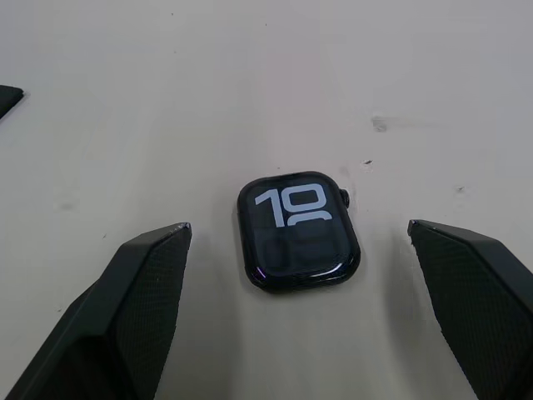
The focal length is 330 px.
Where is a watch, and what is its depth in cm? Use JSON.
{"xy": [298, 228], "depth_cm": 10.3}
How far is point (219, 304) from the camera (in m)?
0.096
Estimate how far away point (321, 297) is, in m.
0.098
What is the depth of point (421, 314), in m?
0.095
